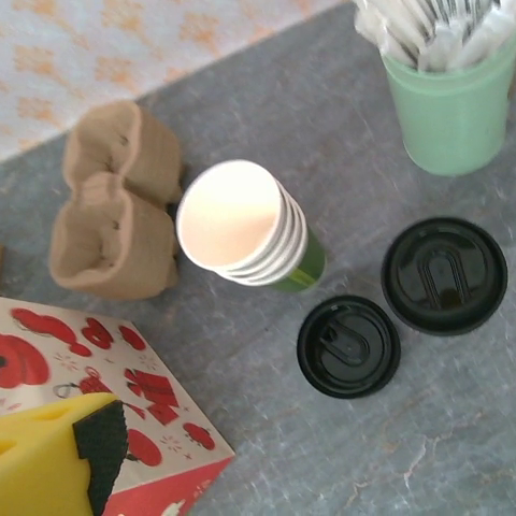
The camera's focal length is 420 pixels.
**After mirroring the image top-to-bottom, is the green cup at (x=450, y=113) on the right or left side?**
Right

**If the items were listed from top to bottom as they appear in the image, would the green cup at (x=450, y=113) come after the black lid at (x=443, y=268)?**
No

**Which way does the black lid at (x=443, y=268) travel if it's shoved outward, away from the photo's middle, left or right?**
Right

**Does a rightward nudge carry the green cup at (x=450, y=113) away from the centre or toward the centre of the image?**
Away from the centre

